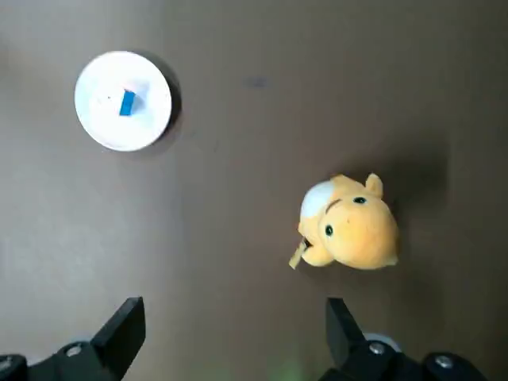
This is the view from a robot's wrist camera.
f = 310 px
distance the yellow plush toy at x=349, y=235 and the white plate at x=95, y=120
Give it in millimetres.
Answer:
514 mm
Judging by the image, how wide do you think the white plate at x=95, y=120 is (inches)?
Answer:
7.6 in
